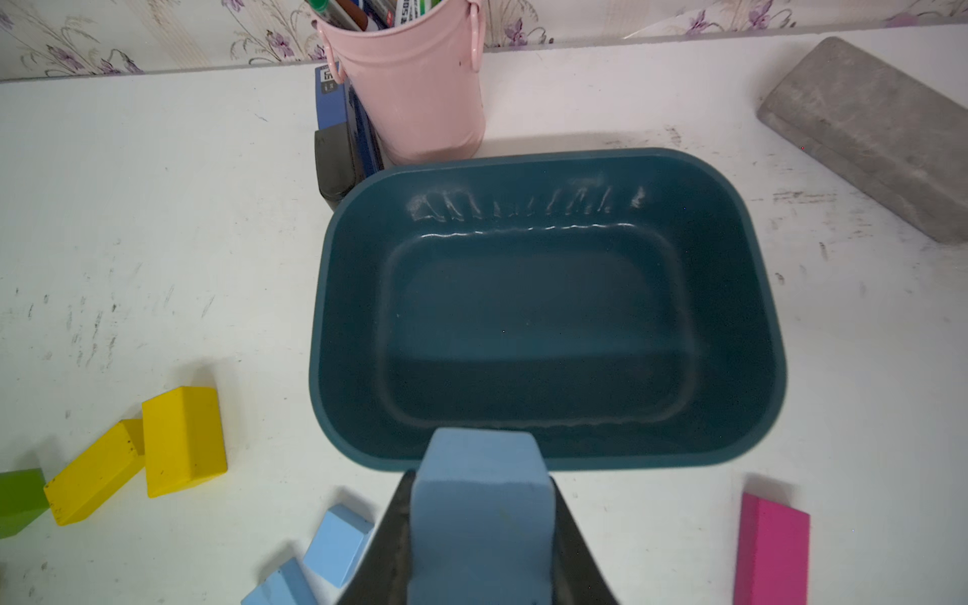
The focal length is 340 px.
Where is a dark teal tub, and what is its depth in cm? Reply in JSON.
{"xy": [576, 167], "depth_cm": 21.1}
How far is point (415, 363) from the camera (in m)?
0.240
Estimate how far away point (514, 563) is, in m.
0.073
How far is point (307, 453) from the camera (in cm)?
23.3
